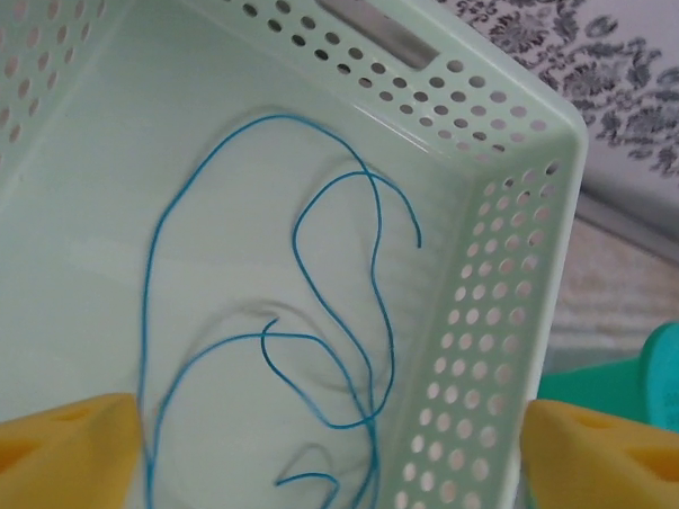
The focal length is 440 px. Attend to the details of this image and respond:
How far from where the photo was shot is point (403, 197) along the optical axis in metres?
0.28

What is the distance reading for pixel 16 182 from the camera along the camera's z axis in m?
0.20

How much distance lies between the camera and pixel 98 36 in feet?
0.70

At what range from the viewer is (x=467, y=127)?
0.871ft

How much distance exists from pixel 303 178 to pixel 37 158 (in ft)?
0.43

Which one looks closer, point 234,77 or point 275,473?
point 275,473

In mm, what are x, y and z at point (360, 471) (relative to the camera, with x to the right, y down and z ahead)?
(12, 120, 243)

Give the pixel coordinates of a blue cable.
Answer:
(296, 237)

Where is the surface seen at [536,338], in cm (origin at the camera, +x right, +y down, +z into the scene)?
(9.1, 3.9, 20.6)

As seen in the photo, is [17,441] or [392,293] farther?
[392,293]

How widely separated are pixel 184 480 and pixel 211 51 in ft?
0.73

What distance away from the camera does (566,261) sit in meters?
0.34

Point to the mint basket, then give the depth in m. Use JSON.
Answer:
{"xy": [515, 265], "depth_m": 0.237}

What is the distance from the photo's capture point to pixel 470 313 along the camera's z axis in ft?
0.82

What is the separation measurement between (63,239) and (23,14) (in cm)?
9.3

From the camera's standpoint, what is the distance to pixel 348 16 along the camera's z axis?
22.4cm

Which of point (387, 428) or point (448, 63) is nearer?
point (448, 63)

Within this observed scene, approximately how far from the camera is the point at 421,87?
0.812ft

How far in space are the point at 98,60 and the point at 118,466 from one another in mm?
210
